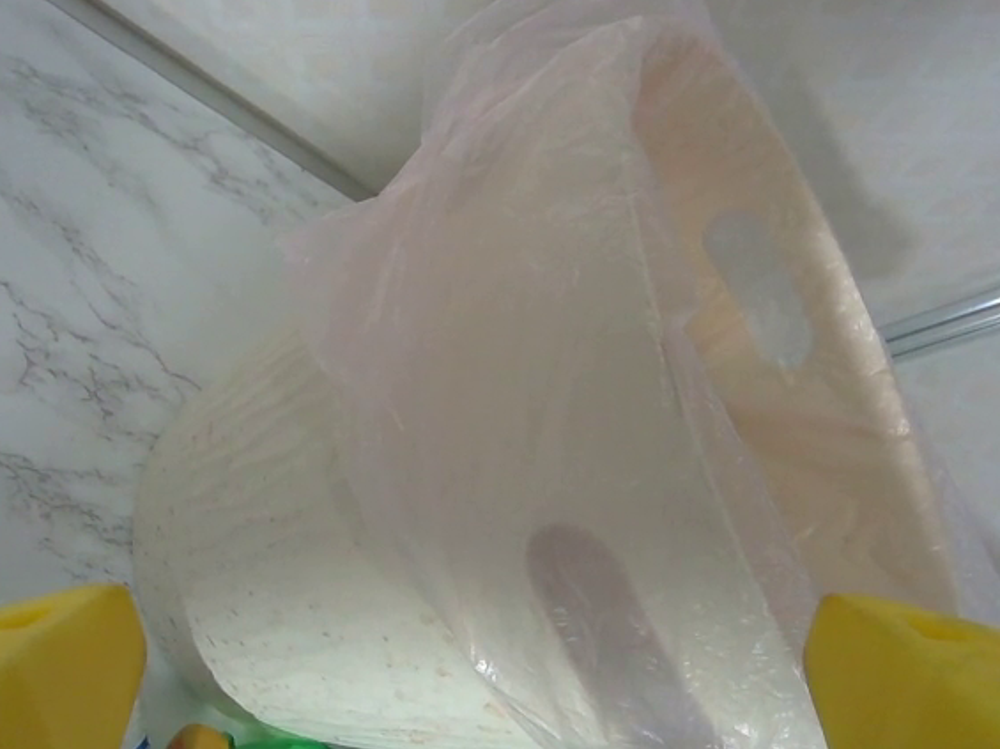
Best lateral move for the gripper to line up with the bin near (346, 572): left.
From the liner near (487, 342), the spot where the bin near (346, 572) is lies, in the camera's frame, 2 inches left, 3 inches down and 2 inches forward.
